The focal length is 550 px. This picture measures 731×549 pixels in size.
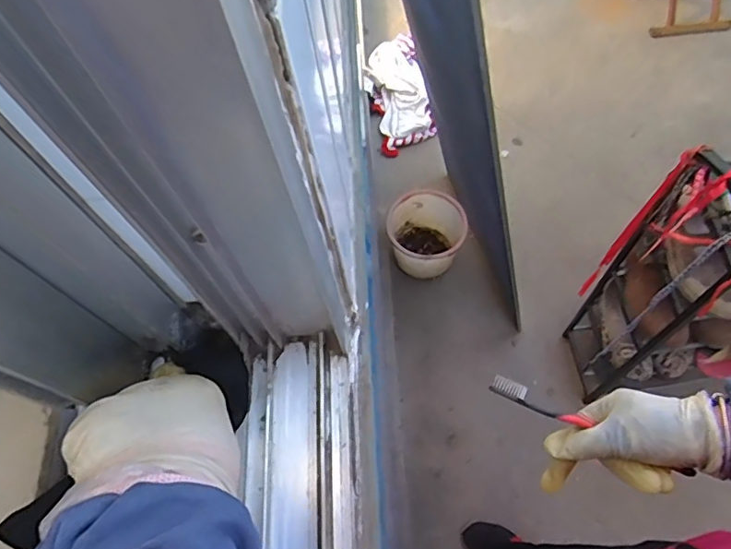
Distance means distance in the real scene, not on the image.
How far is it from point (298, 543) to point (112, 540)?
0.144 meters

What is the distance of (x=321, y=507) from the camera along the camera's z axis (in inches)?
13.71

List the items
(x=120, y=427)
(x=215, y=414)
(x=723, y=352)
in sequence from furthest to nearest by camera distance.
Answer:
1. (x=723, y=352)
2. (x=215, y=414)
3. (x=120, y=427)

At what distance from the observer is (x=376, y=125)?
1.692 meters

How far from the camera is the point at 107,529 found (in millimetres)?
228

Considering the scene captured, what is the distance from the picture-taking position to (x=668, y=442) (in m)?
0.399

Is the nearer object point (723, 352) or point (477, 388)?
point (723, 352)

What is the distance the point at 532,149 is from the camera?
172.3 cm

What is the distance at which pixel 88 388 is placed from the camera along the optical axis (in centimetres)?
34.0

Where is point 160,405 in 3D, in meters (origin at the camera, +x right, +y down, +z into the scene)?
(-0.107, 0.069, 0.299)

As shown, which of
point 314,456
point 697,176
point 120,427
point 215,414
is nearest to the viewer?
point 120,427

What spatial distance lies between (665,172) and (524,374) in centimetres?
68.4

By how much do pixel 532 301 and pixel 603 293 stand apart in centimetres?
23.7

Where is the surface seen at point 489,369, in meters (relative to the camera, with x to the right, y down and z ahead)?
(0.321, 0.246, 1.396)

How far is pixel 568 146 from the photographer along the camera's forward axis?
1.777m

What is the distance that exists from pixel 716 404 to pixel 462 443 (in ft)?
3.109

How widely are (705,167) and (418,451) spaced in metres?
0.865

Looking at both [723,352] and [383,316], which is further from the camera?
[383,316]

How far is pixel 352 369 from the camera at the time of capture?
0.401 m

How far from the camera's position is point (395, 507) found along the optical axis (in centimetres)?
122.0

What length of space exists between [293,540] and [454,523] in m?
1.007

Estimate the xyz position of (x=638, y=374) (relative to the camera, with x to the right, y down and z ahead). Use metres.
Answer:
(0.583, 0.213, 1.124)

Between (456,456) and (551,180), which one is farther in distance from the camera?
(551,180)
